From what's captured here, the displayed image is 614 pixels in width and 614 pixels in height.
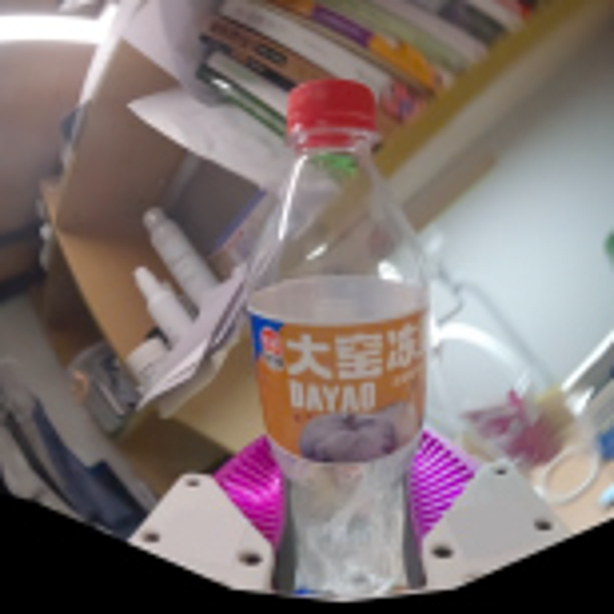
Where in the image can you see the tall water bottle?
[336,340]

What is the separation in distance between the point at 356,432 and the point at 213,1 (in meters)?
0.413

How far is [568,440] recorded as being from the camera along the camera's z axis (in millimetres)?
402

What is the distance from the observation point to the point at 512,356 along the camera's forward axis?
34.1 cm

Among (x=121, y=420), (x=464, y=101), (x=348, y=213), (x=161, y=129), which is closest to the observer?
(x=348, y=213)

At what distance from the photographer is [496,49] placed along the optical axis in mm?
145

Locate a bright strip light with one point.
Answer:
(25,33)

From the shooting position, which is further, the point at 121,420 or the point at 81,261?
the point at 121,420

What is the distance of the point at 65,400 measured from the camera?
0.727 metres

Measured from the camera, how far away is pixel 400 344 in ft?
0.281

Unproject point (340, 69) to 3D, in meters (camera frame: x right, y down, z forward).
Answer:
(0.022, -0.186, 0.228)

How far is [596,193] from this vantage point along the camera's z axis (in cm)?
40.3

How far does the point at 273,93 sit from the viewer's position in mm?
287

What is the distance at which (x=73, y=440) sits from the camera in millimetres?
684

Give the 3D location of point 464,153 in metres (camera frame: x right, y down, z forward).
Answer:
(0.261, -0.258, 0.503)

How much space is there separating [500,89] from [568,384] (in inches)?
12.76

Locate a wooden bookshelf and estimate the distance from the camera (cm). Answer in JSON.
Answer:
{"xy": [492, 69], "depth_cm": 15.4}

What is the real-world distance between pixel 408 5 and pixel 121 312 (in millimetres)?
581

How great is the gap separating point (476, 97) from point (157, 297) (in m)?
0.440

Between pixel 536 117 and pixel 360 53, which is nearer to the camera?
pixel 360 53
